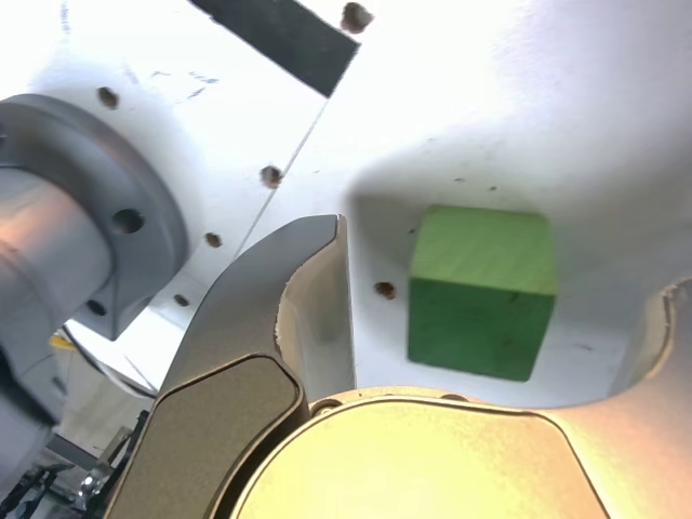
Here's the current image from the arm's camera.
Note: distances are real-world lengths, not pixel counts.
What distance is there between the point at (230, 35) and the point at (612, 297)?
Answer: 16.0 cm
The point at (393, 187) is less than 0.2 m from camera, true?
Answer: Yes
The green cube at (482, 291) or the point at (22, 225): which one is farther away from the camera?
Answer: The point at (22, 225)
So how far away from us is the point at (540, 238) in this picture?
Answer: 13.1 cm
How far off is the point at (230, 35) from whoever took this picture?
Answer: 13.3 cm
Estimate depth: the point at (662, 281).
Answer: 14.3 cm
